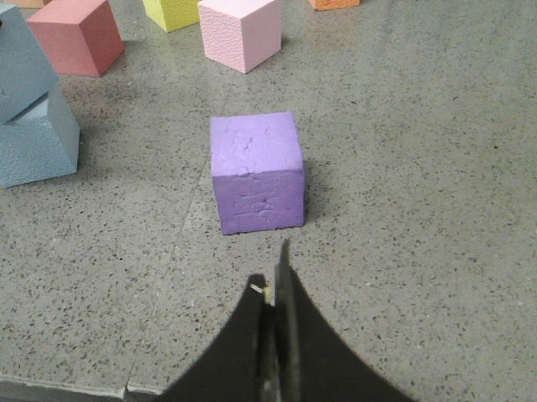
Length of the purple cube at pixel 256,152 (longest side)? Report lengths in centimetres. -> 8.1 centimeters.
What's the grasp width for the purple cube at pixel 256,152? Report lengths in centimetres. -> 5.6 centimeters or so.
